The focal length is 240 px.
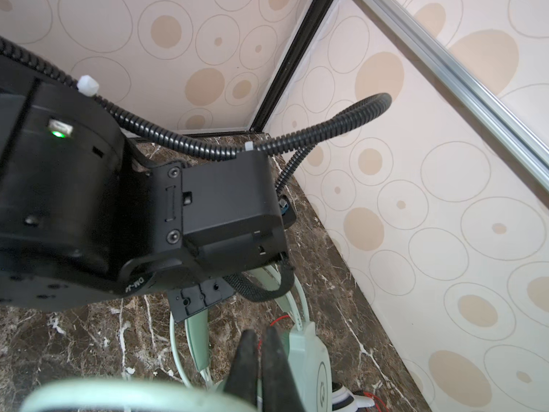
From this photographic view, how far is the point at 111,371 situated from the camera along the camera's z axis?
34.5cm

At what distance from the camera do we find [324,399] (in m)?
0.249

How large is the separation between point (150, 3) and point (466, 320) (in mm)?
799

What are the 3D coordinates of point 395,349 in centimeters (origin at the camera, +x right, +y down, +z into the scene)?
(29.0, 32.5, 61.7)

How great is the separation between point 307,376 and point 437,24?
0.546m

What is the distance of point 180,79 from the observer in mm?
542

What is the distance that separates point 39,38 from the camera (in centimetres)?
35.6

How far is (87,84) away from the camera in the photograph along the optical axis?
0.114 m

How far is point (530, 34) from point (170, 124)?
2.290 ft

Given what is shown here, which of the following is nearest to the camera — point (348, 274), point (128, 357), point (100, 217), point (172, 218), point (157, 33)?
point (100, 217)

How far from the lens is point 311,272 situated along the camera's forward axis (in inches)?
23.93

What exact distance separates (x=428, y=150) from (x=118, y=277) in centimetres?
54.7

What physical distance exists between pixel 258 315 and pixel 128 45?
0.541 m

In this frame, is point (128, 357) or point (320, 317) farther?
point (320, 317)

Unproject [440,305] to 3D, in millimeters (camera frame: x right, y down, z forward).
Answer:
(344, 193, 537)

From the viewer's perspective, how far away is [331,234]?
2.311 ft

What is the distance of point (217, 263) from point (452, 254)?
52.6 cm

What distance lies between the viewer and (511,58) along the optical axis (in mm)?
383

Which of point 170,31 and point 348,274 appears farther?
point 348,274

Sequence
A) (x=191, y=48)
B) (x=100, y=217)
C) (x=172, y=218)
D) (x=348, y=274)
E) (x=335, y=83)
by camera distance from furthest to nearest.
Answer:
(x=348, y=274) → (x=335, y=83) → (x=191, y=48) → (x=172, y=218) → (x=100, y=217)

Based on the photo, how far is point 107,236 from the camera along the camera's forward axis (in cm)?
9.6

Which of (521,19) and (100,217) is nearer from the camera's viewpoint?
(100,217)

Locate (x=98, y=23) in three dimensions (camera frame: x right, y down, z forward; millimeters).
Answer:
(-292, -283, 381)
